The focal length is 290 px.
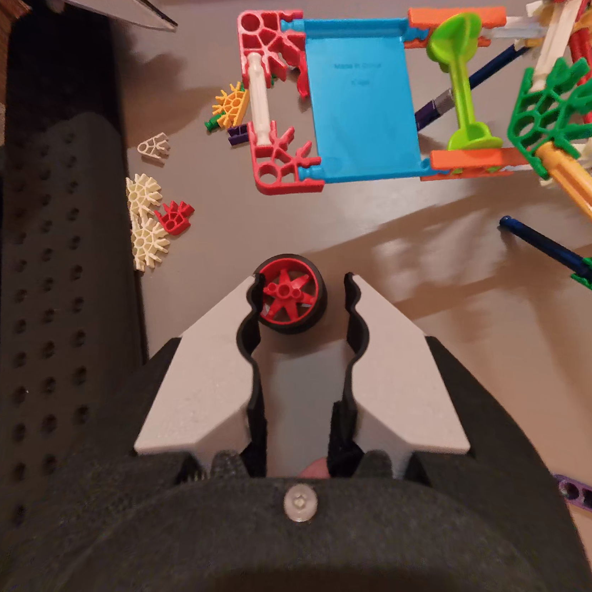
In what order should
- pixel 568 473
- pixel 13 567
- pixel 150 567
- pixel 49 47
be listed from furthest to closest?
pixel 49 47, pixel 13 567, pixel 568 473, pixel 150 567

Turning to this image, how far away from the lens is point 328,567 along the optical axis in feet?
0.134

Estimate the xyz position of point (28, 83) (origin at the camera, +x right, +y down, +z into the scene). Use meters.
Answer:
(-0.218, -0.173, 0.248)

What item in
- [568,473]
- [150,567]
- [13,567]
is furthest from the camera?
[13,567]

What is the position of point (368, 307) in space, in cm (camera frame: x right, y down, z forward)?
(2.7, 0.5, 10.6)

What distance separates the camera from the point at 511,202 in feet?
0.519

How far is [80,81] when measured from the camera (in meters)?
0.234

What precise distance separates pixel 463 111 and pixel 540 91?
2.3 cm

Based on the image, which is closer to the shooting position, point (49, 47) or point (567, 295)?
point (567, 295)

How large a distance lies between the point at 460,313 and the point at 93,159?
10.27 inches

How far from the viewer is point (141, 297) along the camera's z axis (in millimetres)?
199

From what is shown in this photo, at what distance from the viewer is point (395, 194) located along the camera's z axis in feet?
0.576

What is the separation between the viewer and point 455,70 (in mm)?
108

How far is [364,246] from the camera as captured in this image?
0.172m

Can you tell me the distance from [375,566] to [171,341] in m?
0.076

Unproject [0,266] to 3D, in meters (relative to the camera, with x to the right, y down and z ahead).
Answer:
(-0.223, -0.021, 0.227)

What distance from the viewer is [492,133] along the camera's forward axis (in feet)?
0.561

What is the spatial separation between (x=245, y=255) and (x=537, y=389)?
17.5 cm

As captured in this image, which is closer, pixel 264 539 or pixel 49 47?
pixel 264 539

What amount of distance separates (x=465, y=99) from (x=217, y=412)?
0.134 meters

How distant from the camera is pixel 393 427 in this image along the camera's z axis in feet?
0.211

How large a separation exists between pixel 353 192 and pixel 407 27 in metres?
0.083

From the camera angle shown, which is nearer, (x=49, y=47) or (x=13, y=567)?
(x=13, y=567)
